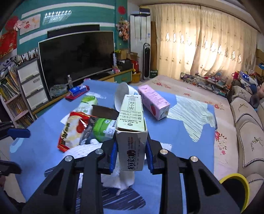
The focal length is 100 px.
[INFO] the pink strawberry carton at (x=154, y=104) grasp width: 2.4 inches
[INFO] the pink strawberry carton at (x=154, y=104) compared to the pale green carton at (x=131, y=130), nearer: The pale green carton
